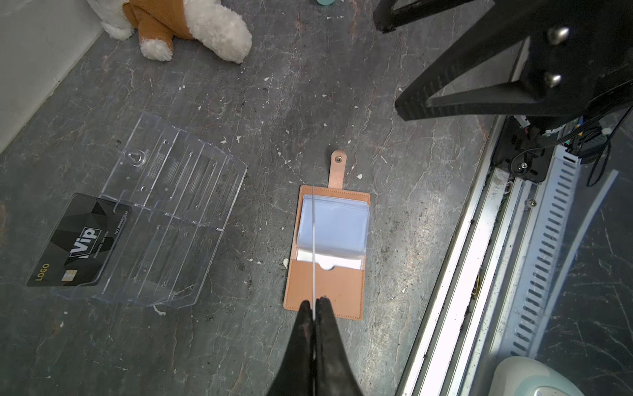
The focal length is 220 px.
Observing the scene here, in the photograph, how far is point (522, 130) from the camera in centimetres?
33.3

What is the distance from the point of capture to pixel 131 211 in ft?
0.86

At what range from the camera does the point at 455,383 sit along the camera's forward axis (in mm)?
272

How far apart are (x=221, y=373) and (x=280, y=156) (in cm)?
28.6

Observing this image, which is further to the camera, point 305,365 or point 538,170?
point 538,170

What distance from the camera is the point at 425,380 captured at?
275mm

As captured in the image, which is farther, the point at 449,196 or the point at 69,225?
the point at 449,196

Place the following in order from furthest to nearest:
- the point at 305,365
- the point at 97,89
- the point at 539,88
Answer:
the point at 97,89 → the point at 539,88 → the point at 305,365

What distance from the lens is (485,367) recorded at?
27.3 cm

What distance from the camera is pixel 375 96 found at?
0.37 meters

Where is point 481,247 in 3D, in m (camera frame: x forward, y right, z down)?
(0.309, 0.230, 0.078)

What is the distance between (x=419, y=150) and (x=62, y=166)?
57.7 centimetres

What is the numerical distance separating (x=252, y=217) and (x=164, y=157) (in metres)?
0.14

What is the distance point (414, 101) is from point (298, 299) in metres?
0.26

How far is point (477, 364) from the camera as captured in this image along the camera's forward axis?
0.27 m

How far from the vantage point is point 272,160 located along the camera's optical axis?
0.35 metres

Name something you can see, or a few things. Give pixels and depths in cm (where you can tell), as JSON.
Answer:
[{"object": "credit card", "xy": [84, 241], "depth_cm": 23.6}, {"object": "clear acrylic rack", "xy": [171, 205]}]

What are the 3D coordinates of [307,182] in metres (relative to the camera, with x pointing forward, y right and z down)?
(0.340, -0.014, -0.008)
